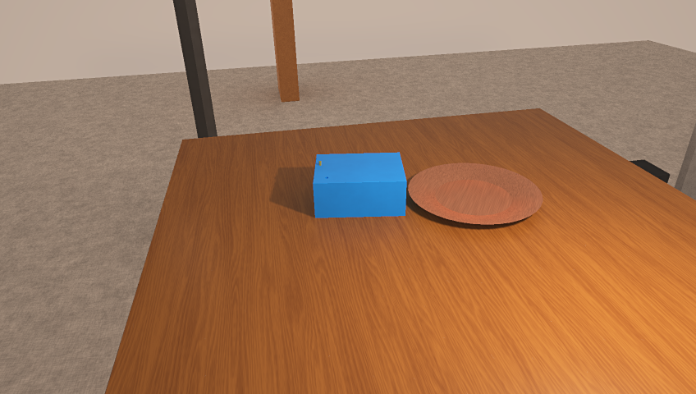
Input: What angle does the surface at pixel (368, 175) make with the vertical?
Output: 90 degrees
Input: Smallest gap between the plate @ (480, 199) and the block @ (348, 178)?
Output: 1.2 cm
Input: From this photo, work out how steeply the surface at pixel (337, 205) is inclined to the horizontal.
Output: 90 degrees
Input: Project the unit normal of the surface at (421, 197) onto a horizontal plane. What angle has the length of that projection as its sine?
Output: 14 degrees
